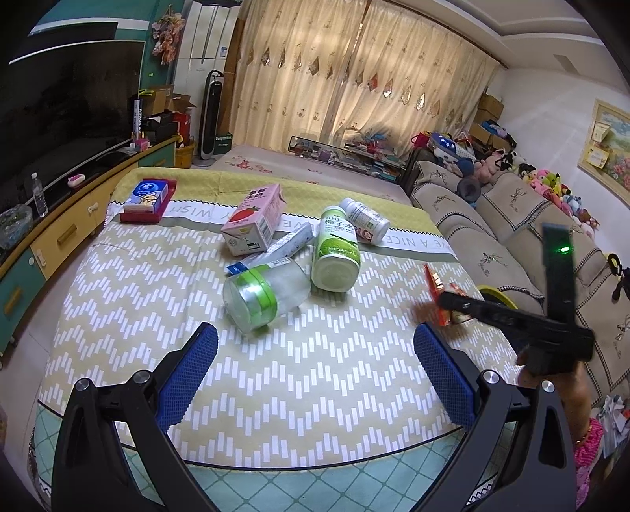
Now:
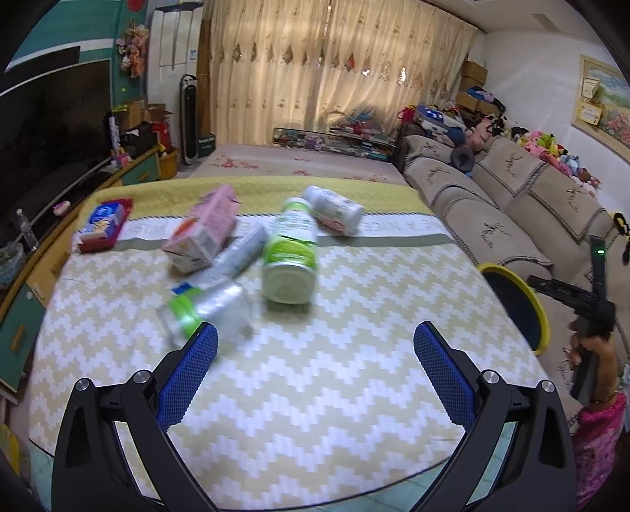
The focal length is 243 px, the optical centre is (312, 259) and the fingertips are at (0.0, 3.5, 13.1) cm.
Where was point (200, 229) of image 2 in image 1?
[261, 217]
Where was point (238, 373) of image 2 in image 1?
[288, 344]
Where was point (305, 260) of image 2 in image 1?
[353, 256]
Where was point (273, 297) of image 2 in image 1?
[320, 284]
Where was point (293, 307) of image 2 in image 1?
[333, 295]
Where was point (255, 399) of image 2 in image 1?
[304, 367]
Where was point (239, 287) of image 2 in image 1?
[303, 269]
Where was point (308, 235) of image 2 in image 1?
[353, 237]
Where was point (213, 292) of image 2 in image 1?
[282, 270]
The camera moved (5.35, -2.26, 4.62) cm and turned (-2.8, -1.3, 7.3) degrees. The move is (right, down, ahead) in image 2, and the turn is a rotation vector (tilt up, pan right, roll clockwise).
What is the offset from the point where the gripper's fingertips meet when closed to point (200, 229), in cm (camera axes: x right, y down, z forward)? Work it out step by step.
Match in image 1: (261, 217)
Lens distortion: too large to triangulate
Depth ≈ 22.3 cm
Right of the camera ≈ -11.2 cm
Down from the camera ≈ -3.1 cm
Offset = (right, down, depth) − fingertips = (-11.2, -3.1, 22.3) − (0.0, 3.5, 13.1) = (-11.2, -6.6, 9.2) cm
Between the fingers? no
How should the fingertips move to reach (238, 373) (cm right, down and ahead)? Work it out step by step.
Match in image 1: (288, 344)
Lens distortion: too large to triangulate
Depth ≈ 17.7 cm
Right of the camera ≈ -6.1 cm
Down from the camera ≈ 9.3 cm
Offset = (right, down, depth) − fingertips = (-6.1, 9.3, 17.7) − (0.0, 3.5, 13.1) = (-6.1, 5.8, 4.6) cm
Between the fingers? no
